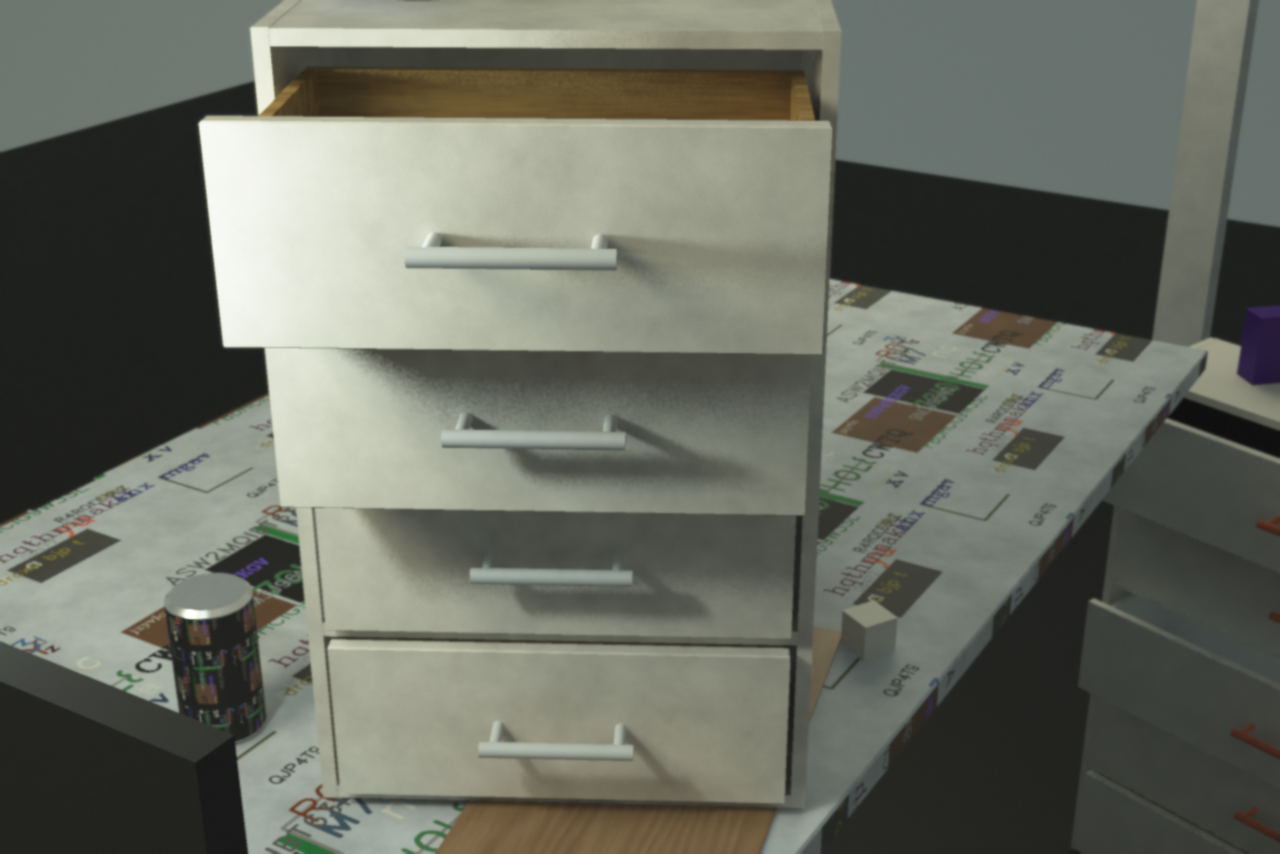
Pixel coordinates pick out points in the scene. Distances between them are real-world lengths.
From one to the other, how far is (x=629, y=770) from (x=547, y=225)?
0.489 m

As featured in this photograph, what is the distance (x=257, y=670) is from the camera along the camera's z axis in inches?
51.94

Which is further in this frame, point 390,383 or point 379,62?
point 379,62

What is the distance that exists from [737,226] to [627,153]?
69mm

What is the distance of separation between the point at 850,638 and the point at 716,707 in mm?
274

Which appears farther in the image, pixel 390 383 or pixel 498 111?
pixel 498 111

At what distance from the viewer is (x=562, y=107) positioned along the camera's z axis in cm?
109.2

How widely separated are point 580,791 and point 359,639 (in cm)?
19.6

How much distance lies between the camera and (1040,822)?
259.6 centimetres

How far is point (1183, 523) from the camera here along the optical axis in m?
2.129

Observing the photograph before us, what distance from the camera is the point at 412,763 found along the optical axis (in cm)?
122.9

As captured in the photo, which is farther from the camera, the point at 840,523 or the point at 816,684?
the point at 840,523

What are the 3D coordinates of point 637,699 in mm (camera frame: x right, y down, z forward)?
(-2, 192, 1199)

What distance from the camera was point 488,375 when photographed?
1011 millimetres

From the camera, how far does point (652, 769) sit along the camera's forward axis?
1.223 metres

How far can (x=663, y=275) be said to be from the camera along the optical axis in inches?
35.28

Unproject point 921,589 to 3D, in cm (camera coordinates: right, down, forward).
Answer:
(25.5, 14.7, 154.3)
